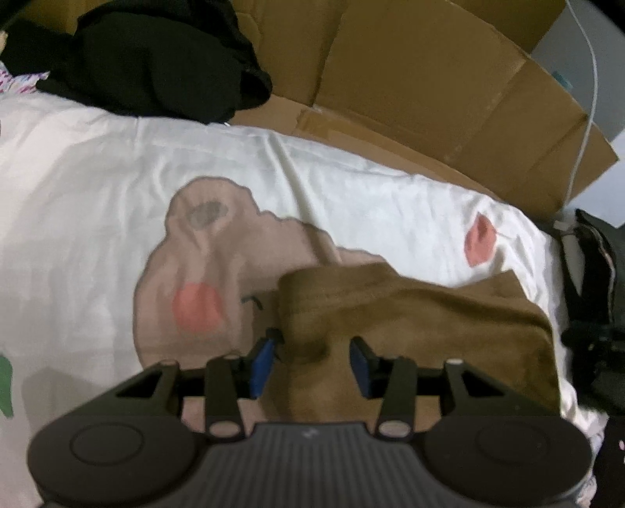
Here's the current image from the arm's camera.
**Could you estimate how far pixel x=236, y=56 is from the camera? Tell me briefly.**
Pixel x=236, y=56 has a depth from the camera of 10.8in.

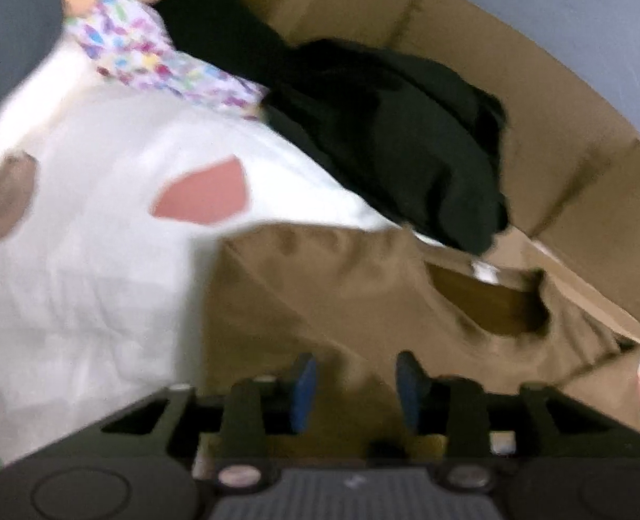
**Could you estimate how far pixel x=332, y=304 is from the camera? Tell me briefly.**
Pixel x=332, y=304 has a depth from the camera of 12.1in.

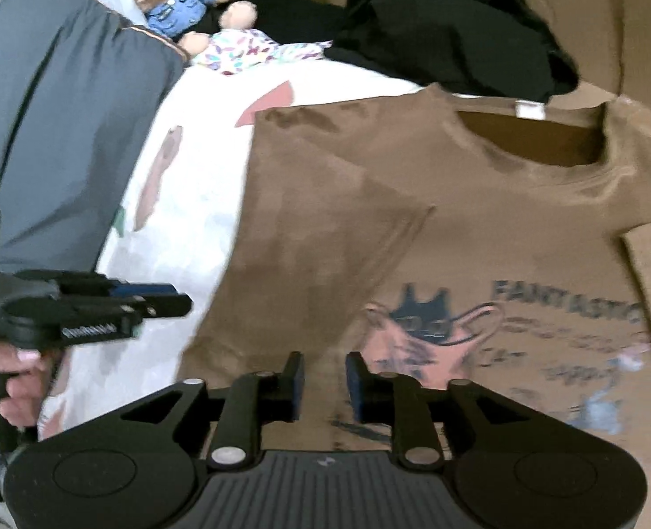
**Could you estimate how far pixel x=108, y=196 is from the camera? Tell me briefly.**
Pixel x=108, y=196 has a depth from the camera of 16.9in.

